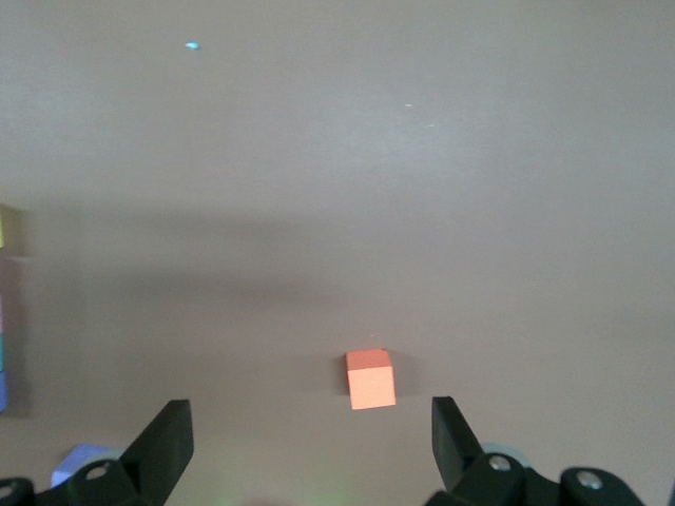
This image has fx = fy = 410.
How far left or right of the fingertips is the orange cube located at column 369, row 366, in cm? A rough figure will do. It comes to 6 centimeters right.
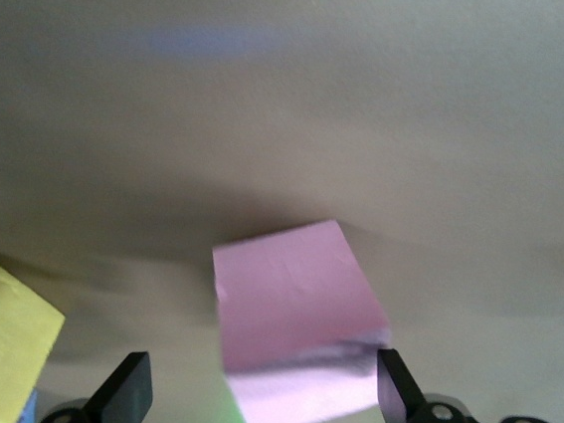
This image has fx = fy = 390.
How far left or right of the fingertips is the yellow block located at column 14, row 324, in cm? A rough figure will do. It comes to 12 centimeters left.
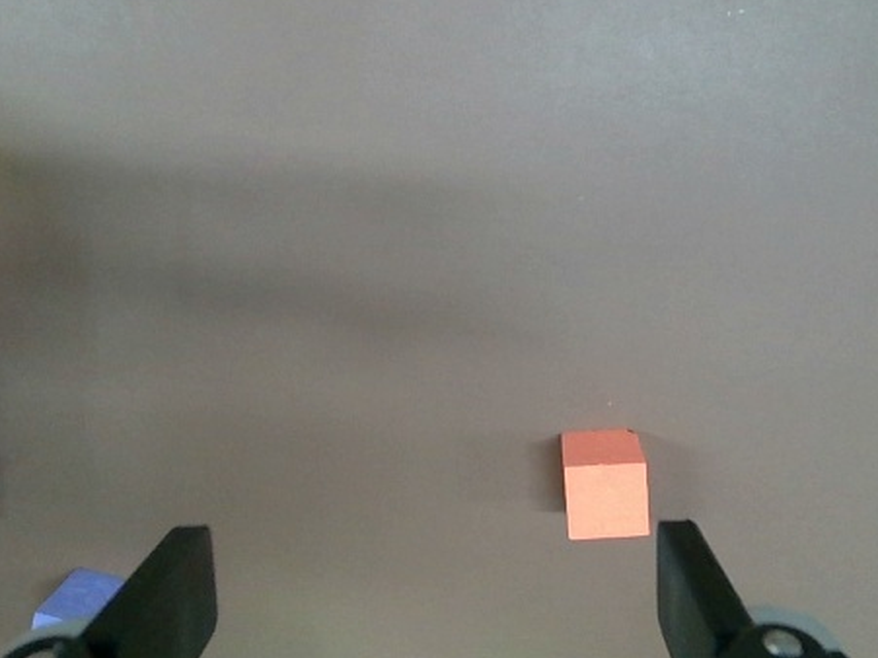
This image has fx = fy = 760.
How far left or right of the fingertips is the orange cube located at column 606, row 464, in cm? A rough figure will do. It comes to 10 centimeters right.
